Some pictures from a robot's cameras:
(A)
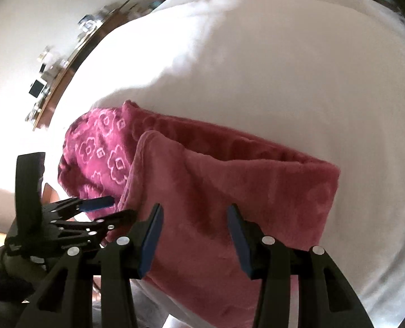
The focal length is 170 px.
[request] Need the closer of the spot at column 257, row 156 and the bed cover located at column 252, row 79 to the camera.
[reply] The spot at column 257, row 156.
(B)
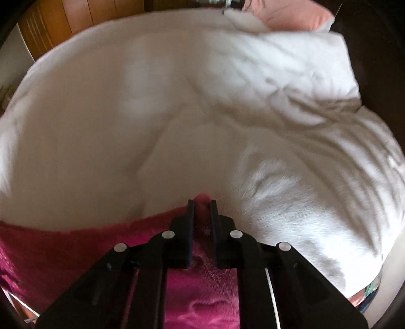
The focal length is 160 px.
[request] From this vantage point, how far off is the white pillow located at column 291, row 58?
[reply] It's roughly 23.0 centimetres from the lens.
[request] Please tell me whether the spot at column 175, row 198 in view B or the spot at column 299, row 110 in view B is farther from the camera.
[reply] That's the spot at column 299, row 110 in view B.
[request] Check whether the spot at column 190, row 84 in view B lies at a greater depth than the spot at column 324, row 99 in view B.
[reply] Nope.
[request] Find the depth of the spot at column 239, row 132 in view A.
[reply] That's 19.0 centimetres.
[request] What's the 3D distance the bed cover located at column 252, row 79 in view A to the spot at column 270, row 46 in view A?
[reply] I get 8.9 centimetres.
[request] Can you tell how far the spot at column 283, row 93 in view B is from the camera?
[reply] About 22.6 centimetres from the camera.
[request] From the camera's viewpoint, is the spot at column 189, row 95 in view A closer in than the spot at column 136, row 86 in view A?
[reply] Yep.
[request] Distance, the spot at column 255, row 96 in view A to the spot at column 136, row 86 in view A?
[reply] Best guess: 27.5 centimetres.
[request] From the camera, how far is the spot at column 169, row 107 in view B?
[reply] The camera is 18.3 centimetres from the spot at column 169, row 107 in view B.
